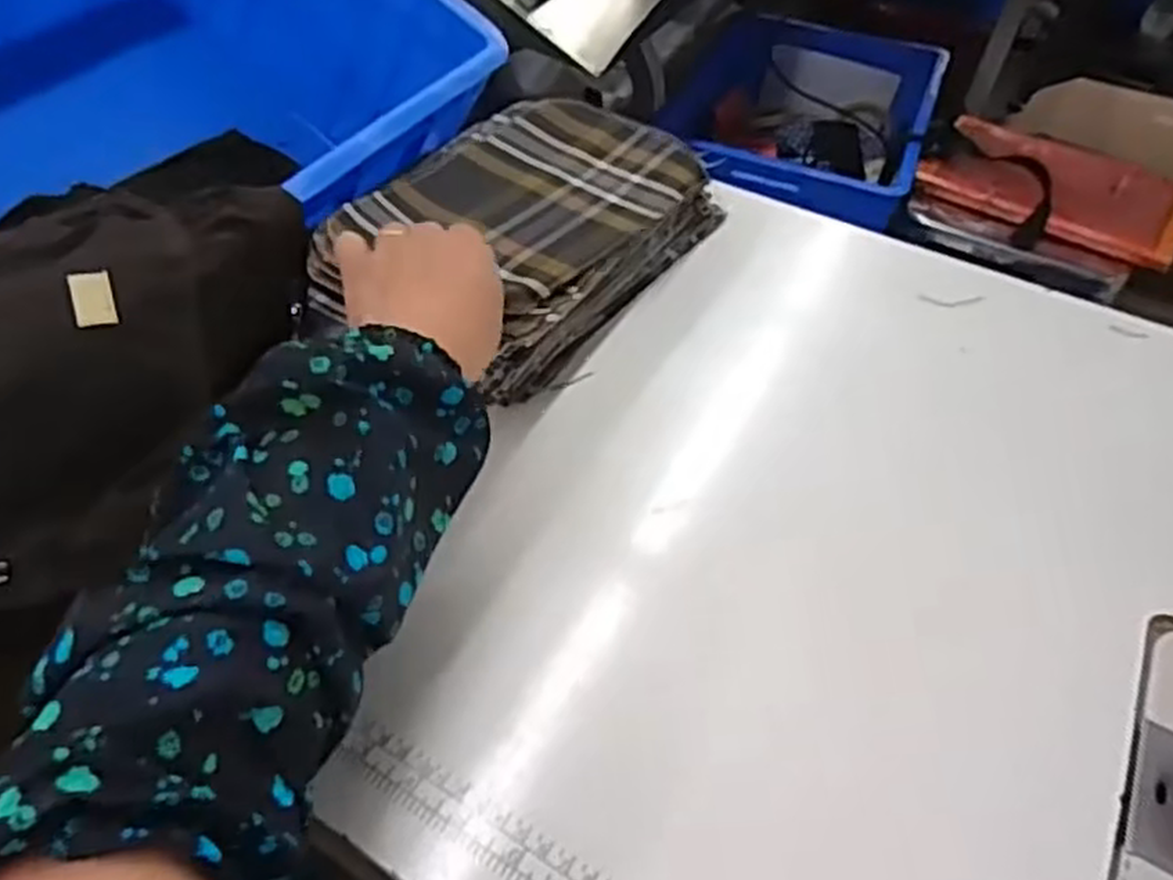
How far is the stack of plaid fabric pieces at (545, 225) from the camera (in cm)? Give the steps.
Edge pixels: (300, 329), (722, 212)
Real span ≈ 28.4 cm
Span in pixels = sqrt((722 - 300)^2 + (329 - 212)^2) = 438 px
Focal length ≈ 930 px
Depth = focal length * real span / span in pixels = 930 * 28.4 / 438 = 60.3 cm
